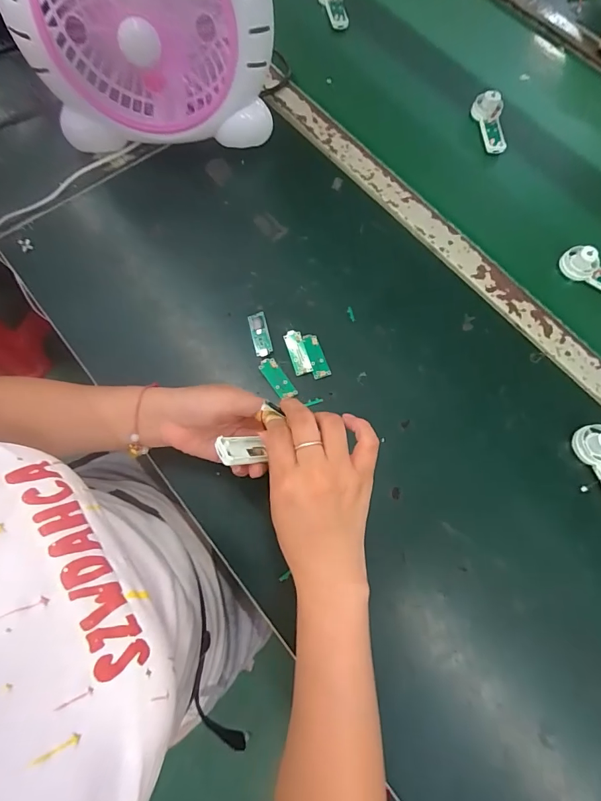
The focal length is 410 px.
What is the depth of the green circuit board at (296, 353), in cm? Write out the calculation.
Edge pixels: (290, 330), (305, 375)
Actual size ≈ 5.1 cm
Size in the image = √((305 − 290)² + (375 − 330)²) = 47 px
Depth = focal length × actual size ÷ size in the image = 410 × 5.1 ÷ 47 = 44.5 cm
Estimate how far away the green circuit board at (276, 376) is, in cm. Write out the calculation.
Edge pixels: (264, 359), (292, 397)
Actual size ≈ 5.0 cm
Size in the image = √((292 − 264)² + (397 − 359)²) = 47 px
Depth = focal length × actual size ÷ size in the image = 410 × 5.0 ÷ 47 = 43.6 cm
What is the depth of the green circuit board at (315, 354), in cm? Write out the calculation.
Edge pixels: (309, 334), (323, 378)
Actual size ≈ 5.0 cm
Size in the image = √((323 − 309)² + (378 − 334)²) = 46 px
Depth = focal length × actual size ÷ size in the image = 410 × 5.0 ÷ 46 = 44.6 cm
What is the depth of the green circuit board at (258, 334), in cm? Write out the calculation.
Edge pixels: (255, 313), (266, 357)
Actual size ≈ 5.0 cm
Size in the image = √((266 − 255)² + (357 − 313)²) = 45 px
Depth = focal length × actual size ÷ size in the image = 410 × 5.0 ÷ 45 = 45.6 cm
